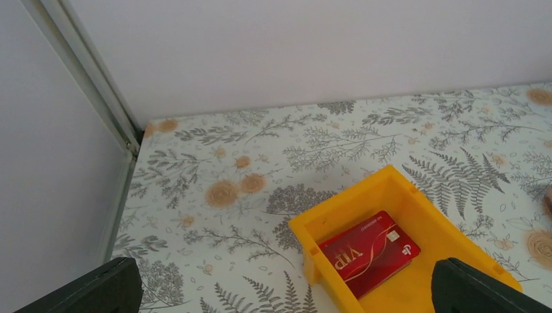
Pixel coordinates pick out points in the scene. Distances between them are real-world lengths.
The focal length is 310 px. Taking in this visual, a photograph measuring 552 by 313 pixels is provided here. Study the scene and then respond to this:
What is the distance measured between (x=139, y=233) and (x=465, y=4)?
48.5 cm

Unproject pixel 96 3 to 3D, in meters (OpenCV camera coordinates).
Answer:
(-0.204, -0.174, 0.358)

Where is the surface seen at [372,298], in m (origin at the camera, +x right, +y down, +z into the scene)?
(0.093, 0.138, 0.297)

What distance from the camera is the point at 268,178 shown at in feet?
1.32

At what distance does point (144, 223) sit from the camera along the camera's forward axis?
37.1cm

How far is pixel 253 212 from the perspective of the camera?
0.37 meters

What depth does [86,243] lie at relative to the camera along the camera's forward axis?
0.37 m

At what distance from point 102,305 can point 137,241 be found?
310mm

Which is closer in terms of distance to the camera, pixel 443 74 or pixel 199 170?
pixel 199 170

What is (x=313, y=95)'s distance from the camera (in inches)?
19.01

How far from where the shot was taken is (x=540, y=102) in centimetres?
45.8

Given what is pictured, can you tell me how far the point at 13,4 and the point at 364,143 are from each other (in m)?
0.42

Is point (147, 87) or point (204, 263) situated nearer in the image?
point (204, 263)

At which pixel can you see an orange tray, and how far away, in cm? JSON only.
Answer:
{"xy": [407, 199], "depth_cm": 28.9}

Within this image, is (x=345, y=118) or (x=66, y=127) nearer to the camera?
(x=66, y=127)

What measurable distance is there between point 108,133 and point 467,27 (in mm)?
517

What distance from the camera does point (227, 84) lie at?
45.7cm

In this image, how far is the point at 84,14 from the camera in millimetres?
367
